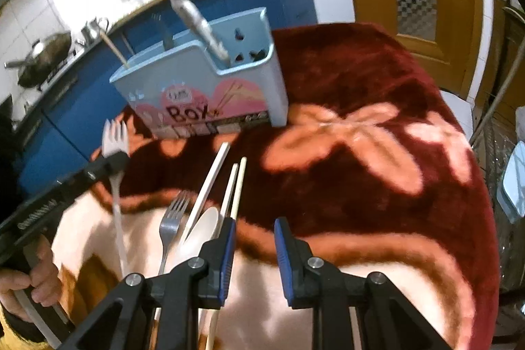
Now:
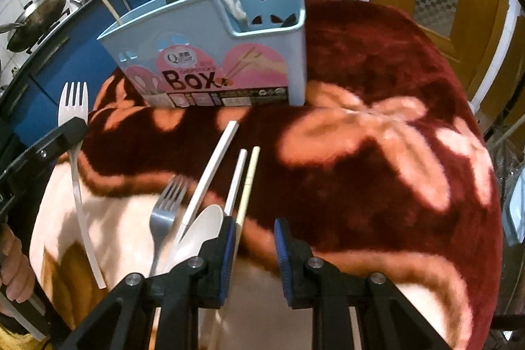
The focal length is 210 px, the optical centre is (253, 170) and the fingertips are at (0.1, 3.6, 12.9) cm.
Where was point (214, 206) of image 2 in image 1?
[211, 210]
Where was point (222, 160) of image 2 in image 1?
[218, 175]
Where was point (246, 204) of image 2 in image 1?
[237, 205]
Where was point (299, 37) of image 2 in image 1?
[271, 69]
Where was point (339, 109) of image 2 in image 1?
[314, 124]
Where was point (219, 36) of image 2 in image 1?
[207, 75]
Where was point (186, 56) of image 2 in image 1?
[183, 94]
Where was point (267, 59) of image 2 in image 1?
[247, 90]
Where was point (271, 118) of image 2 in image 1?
[257, 139]
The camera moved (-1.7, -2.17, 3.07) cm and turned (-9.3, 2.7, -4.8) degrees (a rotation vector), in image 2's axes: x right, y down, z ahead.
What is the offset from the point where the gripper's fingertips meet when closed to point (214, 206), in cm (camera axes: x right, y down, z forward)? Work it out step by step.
Match in image 1: (211, 210)
Lens distortion: small
With the camera's turn undone = (211, 210) rotated by (9.3, -2.7, 4.8) degrees = (200, 172)
Disparity in y = 172 − 206 = -34 px
Pixels from centre = 172 − 170 = 2 px
Depth = (focal length × move down − pixels from centre × move ahead) ÷ disparity = (210 × (-2.17) − 2 × 3.07) ÷ (-34) = (-455.7 − 6.14) ÷ (-34) = -461.84 ÷ (-34) = 13.6 cm
Right of the camera = (x − centre x) × depth ÷ focal length = (214 − 253) × 13.6 ÷ 210 = -2.5 cm
Down from the camera = (y − centre y) × depth ÷ focal length = (206 − 170) × 13.6 ÷ 210 = 2.3 cm
Offset = (right, down, depth) − fingertips = (-2.5, 2.3, 13.6) − (0.1, 3.6, 12.9) = (-2.6, -1.3, 0.7) cm
Between the fingers? maybe
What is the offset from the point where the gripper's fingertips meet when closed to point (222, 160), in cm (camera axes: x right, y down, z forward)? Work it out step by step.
Match in image 1: (218, 175)
Lens distortion: small
With the camera's turn undone = (218, 175) rotated by (9.3, -2.7, 4.8) degrees = (208, 137)
Disparity in y = 137 − 160 = -23 px
Pixels from centre = 137 − 170 = -33 px
Depth = (focal length × move down − pixels from centre × move ahead) ÷ disparity = (210 × (-2.17) − (-33) × 3.07) ÷ (-23) = (-455.7 − (-101.31)) ÷ (-23) = -354.39 ÷ (-23) = 15.4 cm
Right of the camera = (x − centre x) × depth ÷ focal length = (222 − 253) × 15.4 ÷ 210 = -2.3 cm
Down from the camera = (y − centre y) × depth ÷ focal length = (160 − 170) × 15.4 ÷ 210 = -0.7 cm
Offset = (right, down, depth) − fingertips = (-2.3, -0.7, 15.4) − (0.1, 3.6, 12.9) = (-2.4, -4.3, 2.5) cm
Between the fingers? no
